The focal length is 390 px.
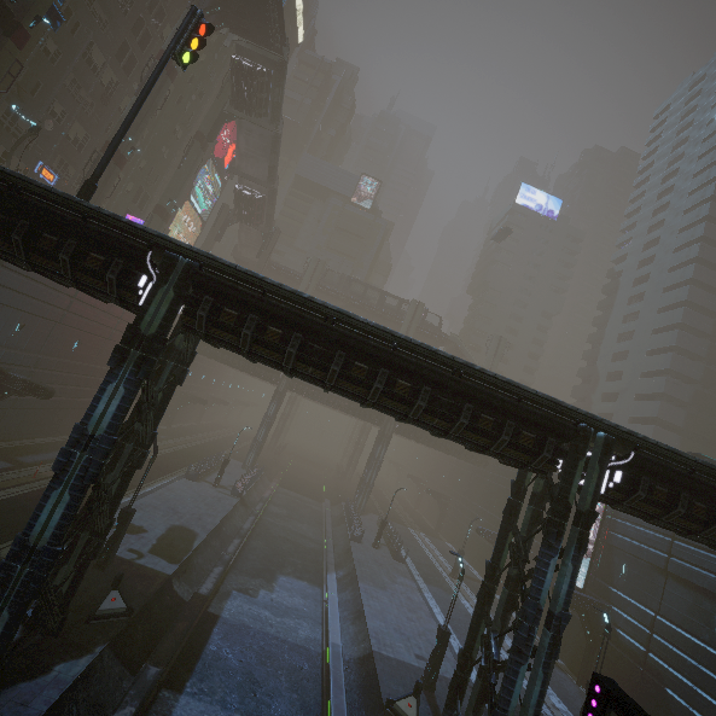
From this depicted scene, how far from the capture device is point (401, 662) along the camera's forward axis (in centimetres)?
1827

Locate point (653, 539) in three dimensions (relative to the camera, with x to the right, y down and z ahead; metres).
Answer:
(17.59, 10.74, 22.58)

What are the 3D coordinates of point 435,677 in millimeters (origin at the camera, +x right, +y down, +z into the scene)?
(3395, 13941, 16915)

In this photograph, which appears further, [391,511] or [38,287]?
[391,511]

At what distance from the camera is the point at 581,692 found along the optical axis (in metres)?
22.3

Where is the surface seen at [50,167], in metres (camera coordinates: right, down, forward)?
(-26.21, -16.30, 33.53)

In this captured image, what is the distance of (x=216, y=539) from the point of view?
25273 millimetres

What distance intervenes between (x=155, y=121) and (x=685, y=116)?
77.4 metres

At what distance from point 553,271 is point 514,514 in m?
76.7

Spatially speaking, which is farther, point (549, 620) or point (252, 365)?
point (252, 365)

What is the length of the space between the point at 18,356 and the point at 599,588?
3921 cm

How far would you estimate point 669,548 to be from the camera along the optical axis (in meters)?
21.5

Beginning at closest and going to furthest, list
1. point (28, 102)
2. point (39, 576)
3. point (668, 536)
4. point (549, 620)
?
point (39, 576) < point (549, 620) < point (668, 536) < point (28, 102)

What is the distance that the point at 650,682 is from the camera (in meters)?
19.8

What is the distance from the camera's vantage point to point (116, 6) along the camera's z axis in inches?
1308

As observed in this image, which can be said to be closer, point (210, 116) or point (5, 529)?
point (5, 529)

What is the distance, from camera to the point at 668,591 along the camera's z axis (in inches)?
821

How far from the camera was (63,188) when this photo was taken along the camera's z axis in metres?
35.7

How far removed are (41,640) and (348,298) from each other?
5248 cm

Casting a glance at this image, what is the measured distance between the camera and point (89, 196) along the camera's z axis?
1443cm

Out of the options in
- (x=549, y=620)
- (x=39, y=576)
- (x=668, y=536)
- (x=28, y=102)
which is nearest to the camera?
(x=39, y=576)

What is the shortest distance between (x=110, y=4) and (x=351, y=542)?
49752 millimetres

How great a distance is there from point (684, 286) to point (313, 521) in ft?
170
